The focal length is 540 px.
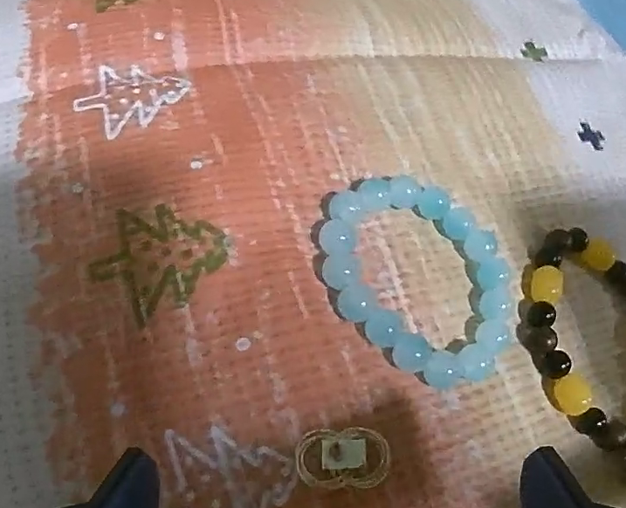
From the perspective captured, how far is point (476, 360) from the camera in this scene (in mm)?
160

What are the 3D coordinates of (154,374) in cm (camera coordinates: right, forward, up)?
(-4.4, 14.1, -3.2)

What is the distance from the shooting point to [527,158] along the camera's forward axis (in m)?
0.209

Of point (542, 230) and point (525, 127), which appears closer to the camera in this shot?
point (542, 230)

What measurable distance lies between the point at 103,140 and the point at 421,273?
0.383ft

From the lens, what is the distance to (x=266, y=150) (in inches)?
7.22

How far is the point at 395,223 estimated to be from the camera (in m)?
0.177

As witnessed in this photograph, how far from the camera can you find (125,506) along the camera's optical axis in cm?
9.3

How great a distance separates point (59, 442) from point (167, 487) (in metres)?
0.032

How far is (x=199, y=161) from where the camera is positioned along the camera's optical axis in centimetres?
17.6

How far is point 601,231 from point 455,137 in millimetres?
72

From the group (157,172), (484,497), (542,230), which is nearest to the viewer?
(484,497)

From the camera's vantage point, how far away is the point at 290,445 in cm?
13.9

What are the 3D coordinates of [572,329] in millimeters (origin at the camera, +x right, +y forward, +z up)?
(93, 175, -25)

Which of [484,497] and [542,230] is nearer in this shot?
[484,497]

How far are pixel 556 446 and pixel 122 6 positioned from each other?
0.789ft

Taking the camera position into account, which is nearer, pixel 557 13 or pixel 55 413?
pixel 55 413

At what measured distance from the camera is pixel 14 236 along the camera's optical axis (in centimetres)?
15.1

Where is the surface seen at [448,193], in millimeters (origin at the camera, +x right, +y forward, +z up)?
(49, 191, 23)

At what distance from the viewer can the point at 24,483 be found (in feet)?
0.387

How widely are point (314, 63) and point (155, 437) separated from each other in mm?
153

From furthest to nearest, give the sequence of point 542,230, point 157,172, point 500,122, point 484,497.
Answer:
point 500,122 → point 542,230 → point 157,172 → point 484,497

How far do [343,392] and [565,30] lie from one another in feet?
0.804
